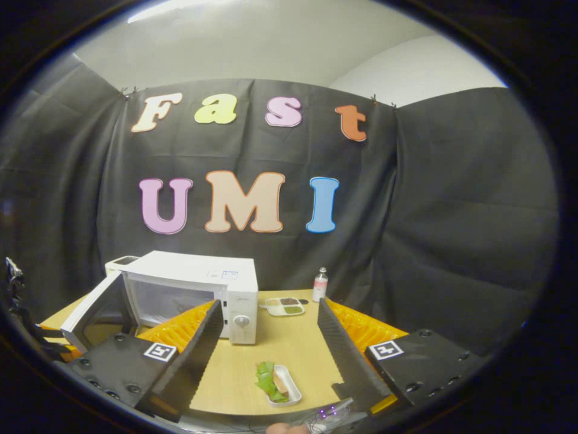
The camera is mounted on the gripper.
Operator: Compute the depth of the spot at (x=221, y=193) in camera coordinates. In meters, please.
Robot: 0.84 m.
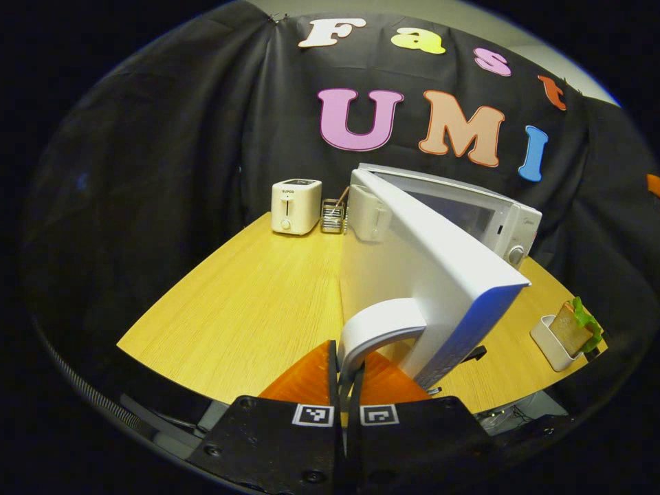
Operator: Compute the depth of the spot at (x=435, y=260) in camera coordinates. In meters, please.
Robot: 0.09 m.
